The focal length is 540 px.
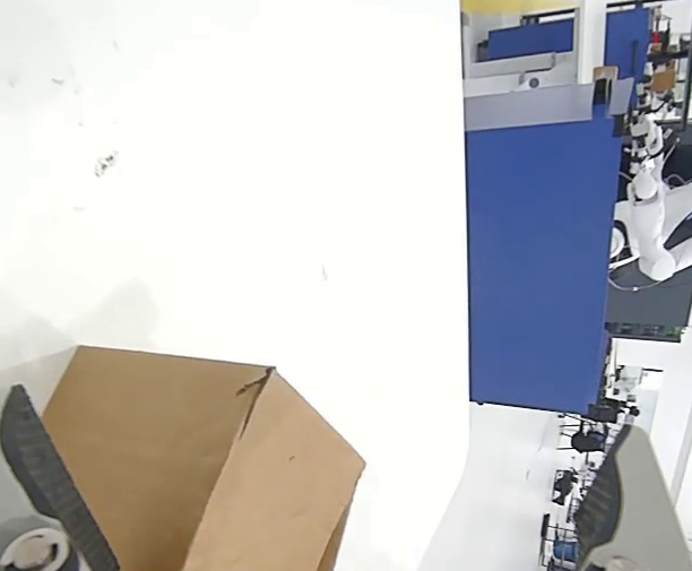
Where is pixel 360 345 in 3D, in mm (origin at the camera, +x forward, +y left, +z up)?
(384, -10, -42)

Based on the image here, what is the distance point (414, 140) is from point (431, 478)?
12.88 inches

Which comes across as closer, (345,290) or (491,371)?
(345,290)

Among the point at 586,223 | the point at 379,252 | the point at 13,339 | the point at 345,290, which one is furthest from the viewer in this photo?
the point at 586,223

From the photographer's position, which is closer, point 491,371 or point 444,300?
point 444,300

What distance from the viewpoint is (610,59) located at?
268.0 cm

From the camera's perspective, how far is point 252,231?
0.27m

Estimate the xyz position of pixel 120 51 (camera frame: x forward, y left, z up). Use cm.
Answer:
(20.4, 7.8, 8.0)

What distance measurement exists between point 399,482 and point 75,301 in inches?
14.14

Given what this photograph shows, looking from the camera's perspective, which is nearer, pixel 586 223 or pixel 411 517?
pixel 411 517

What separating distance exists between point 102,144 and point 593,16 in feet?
7.29

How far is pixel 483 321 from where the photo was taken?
1199mm

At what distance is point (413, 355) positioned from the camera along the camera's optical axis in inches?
18.82

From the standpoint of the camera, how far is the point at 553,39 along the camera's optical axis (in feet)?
9.46

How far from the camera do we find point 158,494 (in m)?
0.13

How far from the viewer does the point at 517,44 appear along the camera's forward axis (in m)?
2.87

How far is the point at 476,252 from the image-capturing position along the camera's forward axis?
3.759 ft

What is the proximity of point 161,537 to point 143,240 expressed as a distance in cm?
12.1

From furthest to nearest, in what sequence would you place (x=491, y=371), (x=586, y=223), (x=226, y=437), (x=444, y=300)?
(x=491, y=371), (x=586, y=223), (x=444, y=300), (x=226, y=437)

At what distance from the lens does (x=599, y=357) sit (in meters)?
1.12

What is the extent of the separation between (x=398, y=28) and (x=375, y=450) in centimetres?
30.5

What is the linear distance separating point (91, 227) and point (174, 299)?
46 mm

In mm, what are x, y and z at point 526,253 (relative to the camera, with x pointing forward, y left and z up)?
(1102, -353, 60)
